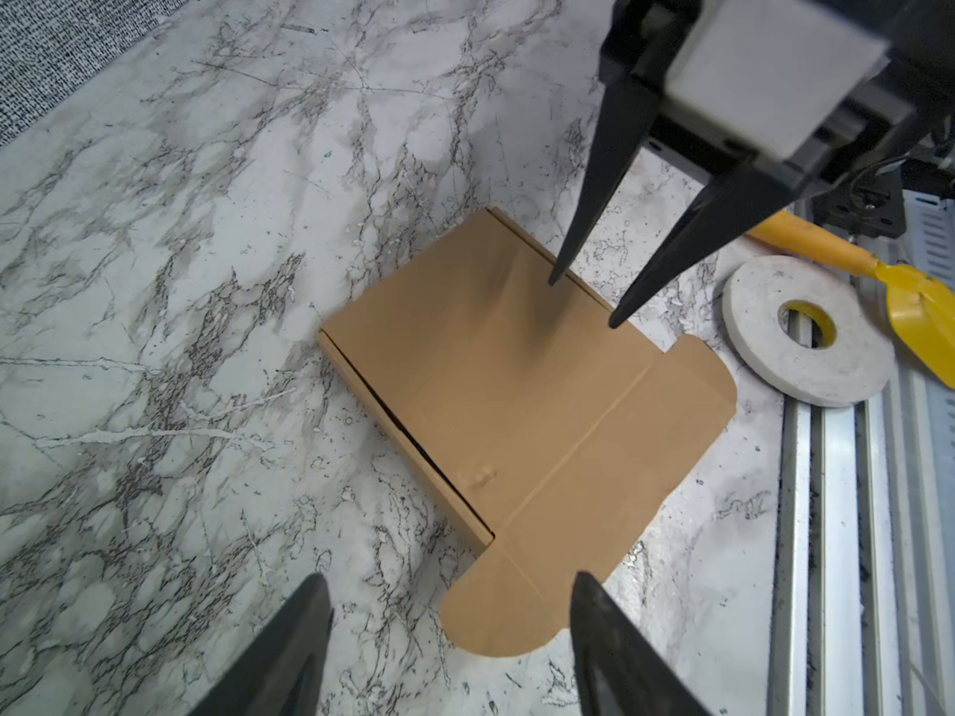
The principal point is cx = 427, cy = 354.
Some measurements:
Question: If the gripper had to move its fingertip point to the white tape roll, what x, y, z displacement in centimetres along the camera axes (x right, y down, z forward) would that be?
Answer: (27.6, -4.5, 19.1)

